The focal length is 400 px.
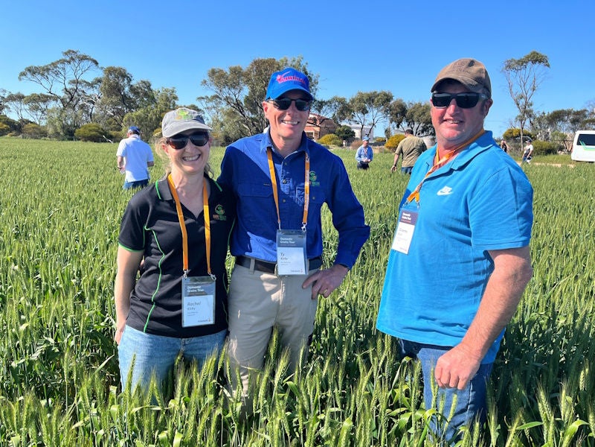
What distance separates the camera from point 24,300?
2674 millimetres

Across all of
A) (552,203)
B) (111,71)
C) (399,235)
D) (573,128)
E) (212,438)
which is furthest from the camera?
(111,71)

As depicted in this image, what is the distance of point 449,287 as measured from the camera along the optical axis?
1647 millimetres

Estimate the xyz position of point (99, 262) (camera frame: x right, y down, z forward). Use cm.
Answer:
(-169, 33, 343)

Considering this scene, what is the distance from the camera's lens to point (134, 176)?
7797 millimetres

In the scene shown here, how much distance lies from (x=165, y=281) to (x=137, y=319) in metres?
0.24

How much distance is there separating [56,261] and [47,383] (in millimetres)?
1650

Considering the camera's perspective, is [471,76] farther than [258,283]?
No

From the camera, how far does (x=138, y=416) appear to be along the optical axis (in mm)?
1401

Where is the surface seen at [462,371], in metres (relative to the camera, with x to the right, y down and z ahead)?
(0.62, 0.55, 1.50)

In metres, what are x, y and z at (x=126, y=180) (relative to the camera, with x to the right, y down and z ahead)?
(-3.38, -0.85, 7.95)

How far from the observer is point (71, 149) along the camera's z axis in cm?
3080

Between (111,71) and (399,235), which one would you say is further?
(111,71)

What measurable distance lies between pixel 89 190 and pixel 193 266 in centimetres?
743

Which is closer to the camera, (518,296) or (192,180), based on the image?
(518,296)

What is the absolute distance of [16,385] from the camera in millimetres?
1950

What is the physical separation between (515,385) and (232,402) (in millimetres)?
1109

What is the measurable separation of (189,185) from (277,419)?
115 centimetres

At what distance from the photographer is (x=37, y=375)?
2.18m

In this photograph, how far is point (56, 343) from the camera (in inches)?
94.0

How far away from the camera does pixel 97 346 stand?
2725 millimetres

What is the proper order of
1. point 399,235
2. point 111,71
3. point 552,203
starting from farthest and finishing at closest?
point 111,71, point 552,203, point 399,235

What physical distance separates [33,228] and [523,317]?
202 inches
